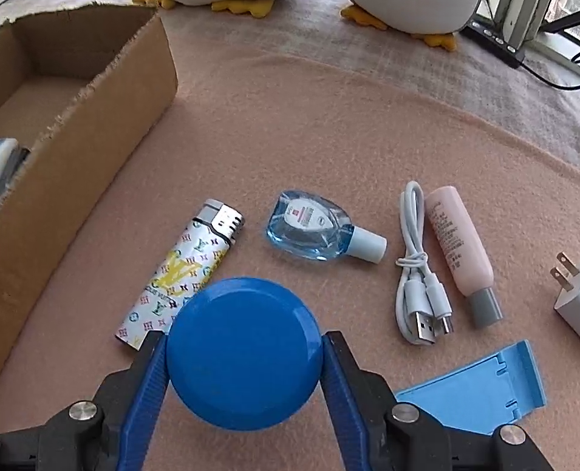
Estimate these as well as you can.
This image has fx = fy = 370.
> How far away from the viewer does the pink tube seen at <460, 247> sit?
~7 inches.
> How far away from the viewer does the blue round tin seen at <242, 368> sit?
~4 inches.
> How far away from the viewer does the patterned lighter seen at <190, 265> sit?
~6 inches.
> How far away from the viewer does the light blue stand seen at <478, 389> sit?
~6 inches.
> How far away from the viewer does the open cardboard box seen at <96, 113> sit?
~6 inches.
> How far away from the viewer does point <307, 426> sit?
~6 inches.
